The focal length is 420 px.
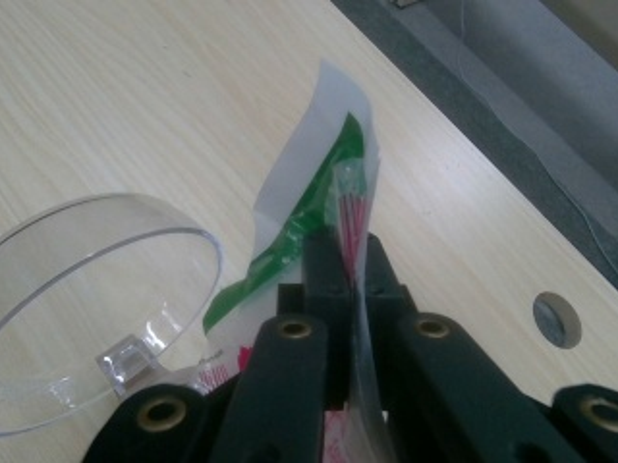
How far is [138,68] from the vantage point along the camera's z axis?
0.34 m

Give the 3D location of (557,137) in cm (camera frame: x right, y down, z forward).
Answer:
(90.0, -34.1, 154.4)

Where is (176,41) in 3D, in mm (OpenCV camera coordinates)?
(-116, -166, 362)

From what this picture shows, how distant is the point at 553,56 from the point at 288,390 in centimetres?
213.9

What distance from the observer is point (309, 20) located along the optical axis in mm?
431

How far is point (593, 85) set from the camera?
1.78 m

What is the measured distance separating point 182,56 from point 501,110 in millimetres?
1418

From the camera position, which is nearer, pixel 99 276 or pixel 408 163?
pixel 99 276

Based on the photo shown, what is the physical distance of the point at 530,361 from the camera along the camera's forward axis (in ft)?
1.10

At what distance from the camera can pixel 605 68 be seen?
188.2cm

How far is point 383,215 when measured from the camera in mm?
351

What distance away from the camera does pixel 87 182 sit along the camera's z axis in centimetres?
28.1

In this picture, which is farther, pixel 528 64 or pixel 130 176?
pixel 528 64

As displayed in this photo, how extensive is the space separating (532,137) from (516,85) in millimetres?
245

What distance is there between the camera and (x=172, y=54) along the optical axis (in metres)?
0.35

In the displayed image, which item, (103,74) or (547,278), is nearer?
(103,74)

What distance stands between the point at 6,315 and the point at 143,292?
187mm

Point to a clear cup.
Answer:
[70,311]
